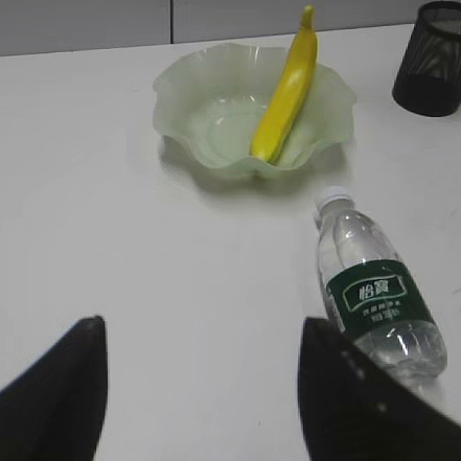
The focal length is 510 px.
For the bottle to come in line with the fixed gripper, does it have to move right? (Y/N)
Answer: N.
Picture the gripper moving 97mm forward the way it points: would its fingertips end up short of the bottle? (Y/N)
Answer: Y.
